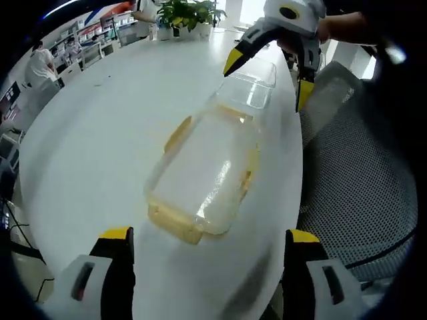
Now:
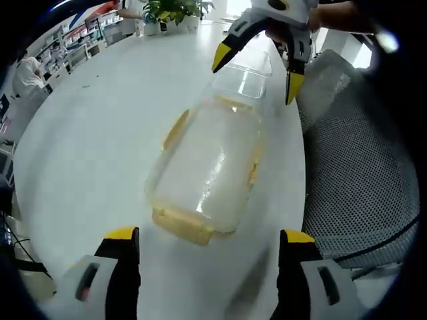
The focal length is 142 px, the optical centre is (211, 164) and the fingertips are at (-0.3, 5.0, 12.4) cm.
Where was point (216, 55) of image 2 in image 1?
[228, 60]
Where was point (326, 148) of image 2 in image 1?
[326, 159]
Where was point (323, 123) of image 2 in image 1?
[325, 134]
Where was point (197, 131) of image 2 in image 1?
[198, 138]
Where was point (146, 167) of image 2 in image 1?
[147, 167]
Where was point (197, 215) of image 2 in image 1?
[188, 214]
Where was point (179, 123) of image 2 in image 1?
[181, 128]
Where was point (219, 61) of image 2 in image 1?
[231, 65]
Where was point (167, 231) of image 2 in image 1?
[161, 228]
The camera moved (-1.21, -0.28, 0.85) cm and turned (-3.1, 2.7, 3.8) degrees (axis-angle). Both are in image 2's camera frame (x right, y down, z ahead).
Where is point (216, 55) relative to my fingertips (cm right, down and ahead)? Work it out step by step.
Match in image 1: (228, 60)
Lens distortion: too large to triangulate
Depth by eye ~ 15.8 cm
Right of the camera ~ 0.7 cm
Down from the camera ~ -15.7 cm
Offset = (right, down, depth) - fingertips = (0.7, -15.7, 15.8) - (-0.3, 5.0, 12.4) = (1.0, -20.7, 3.4) cm
Would closing now pinch that exact spot? no
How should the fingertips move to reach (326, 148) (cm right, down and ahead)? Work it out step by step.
Match in image 1: (326, 159)
Lens distortion: too large to triangulate
Depth by eye ~ 18.1 cm
Right of the camera ~ 19.6 cm
Down from the camera ~ -2.8 cm
Offset = (right, down, depth) - fingertips = (19.6, -2.8, 18.1) - (-0.3, 5.0, 12.4) = (19.9, -7.8, 5.7) cm
Would closing now pinch that exact spot? no
